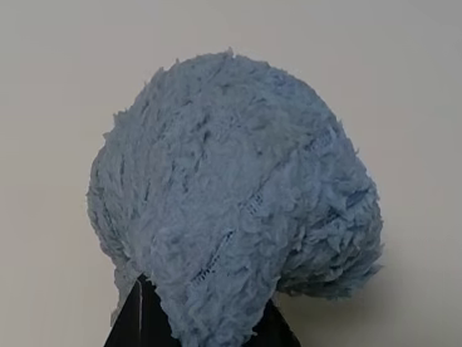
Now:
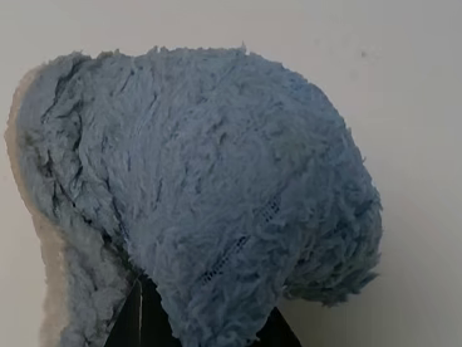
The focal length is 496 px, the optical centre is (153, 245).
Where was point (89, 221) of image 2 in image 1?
moved
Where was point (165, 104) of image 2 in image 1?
moved
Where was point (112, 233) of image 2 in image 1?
moved
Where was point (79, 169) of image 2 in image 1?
moved
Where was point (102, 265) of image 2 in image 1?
moved
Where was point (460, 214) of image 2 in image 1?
out of view
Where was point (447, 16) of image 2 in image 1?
out of view
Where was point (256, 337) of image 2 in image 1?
on the gripper
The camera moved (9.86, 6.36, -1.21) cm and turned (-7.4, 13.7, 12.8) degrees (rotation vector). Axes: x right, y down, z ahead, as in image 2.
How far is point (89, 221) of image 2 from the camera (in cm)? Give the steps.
Same point in image 1: it moved, so can't triangulate
Estimated depth ≈ 11.3 cm
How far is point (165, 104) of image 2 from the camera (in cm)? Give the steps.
Same point in image 1: it moved, so can't triangulate
Estimated depth ≈ 9.9 cm
